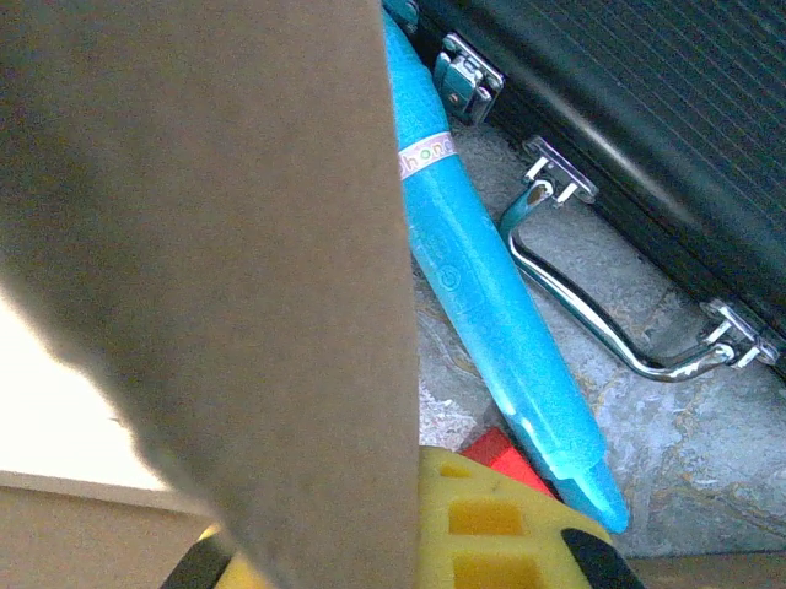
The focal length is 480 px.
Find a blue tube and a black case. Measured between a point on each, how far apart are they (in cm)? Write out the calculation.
Blue tube: at (457, 246), depth ≈ 17.9 cm
Black case: at (658, 95), depth ≈ 14.9 cm
Difference across the image ≈ 7.4 cm
Depth difference = 17.9 − 14.9 = 3.0 cm
Total distance = √(difference across the image² + depth difference²) = √(7.4² + 3.0²) = 8.0 cm
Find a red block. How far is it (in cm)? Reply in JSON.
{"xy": [493, 450], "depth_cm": 19.1}
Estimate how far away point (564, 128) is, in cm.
16.3
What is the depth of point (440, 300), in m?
0.193
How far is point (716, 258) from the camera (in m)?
0.160
